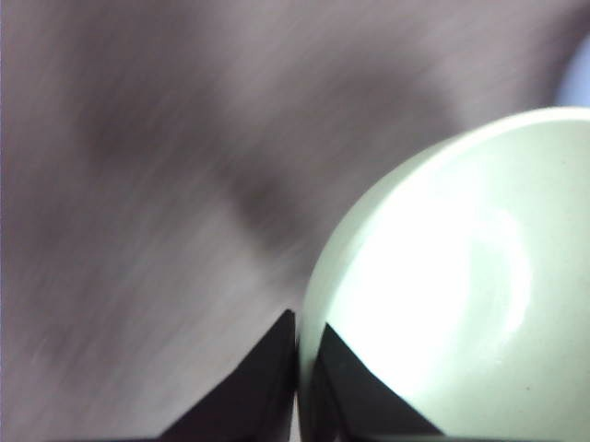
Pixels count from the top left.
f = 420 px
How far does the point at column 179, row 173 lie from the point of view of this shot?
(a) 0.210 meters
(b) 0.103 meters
a
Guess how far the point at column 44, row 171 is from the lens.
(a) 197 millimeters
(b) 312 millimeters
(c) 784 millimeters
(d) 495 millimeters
a
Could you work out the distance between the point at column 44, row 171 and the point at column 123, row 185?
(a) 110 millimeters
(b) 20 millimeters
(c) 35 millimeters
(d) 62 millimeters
c
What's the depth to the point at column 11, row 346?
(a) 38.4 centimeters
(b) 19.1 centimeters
b
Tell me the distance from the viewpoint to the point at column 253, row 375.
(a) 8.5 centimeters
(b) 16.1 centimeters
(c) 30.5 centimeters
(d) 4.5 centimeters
a
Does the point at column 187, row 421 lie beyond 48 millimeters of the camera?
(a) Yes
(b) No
a
